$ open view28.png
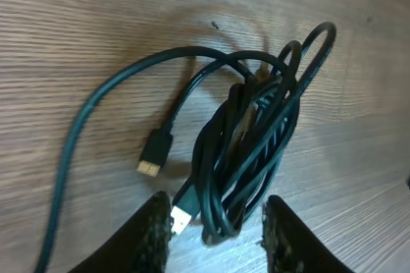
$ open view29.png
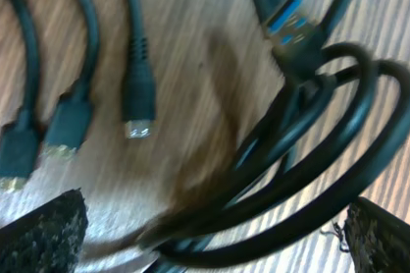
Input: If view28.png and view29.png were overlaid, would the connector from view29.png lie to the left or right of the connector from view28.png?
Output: Left.
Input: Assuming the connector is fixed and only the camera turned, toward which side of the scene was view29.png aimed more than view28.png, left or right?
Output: Right.
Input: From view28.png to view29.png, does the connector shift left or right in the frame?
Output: Left.
